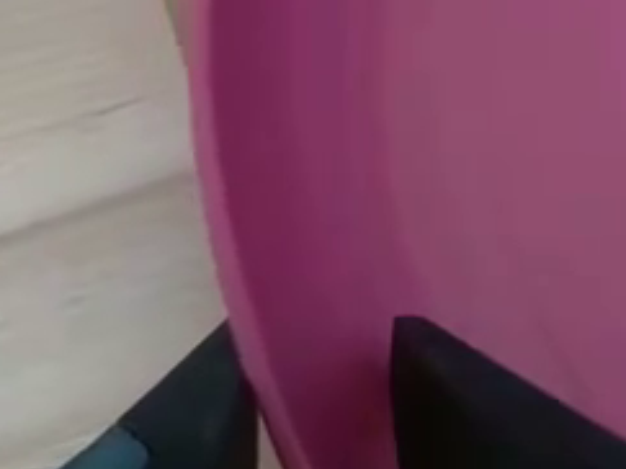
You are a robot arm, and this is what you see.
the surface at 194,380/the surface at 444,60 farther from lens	the surface at 444,60
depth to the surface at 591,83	132 mm
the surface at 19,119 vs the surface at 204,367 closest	the surface at 204,367
